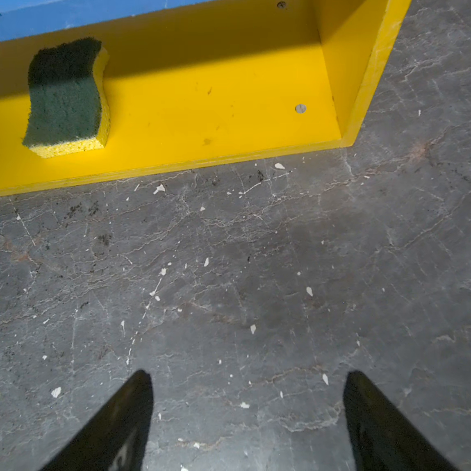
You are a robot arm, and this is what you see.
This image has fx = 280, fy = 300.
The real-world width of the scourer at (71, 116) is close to 7 centimeters.
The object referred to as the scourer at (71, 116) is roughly 11 centimeters long.
